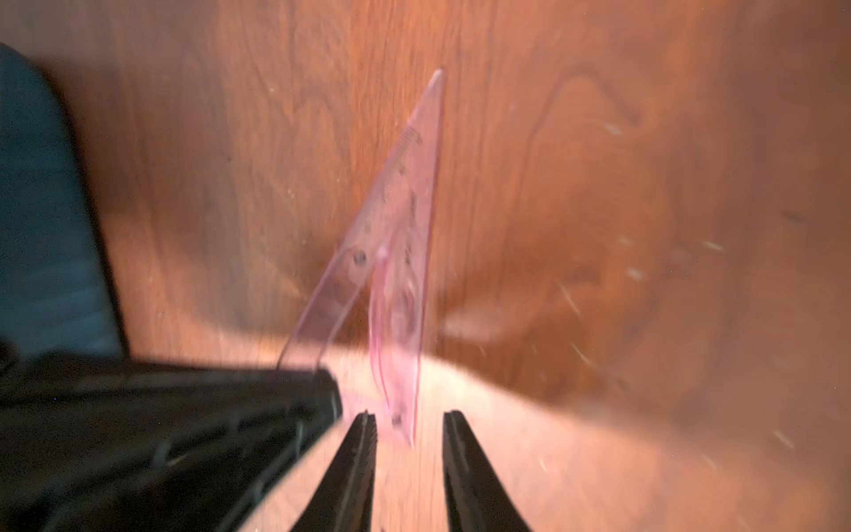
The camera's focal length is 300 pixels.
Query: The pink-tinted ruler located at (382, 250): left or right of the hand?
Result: left
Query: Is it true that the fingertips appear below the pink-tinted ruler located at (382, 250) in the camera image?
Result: yes
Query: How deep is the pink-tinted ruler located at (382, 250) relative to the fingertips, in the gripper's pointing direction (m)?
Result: 0.037 metres
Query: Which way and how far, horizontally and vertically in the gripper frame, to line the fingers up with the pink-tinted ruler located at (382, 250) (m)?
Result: left: 0.013 metres / up: 0.043 metres
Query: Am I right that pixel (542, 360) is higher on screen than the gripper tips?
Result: yes
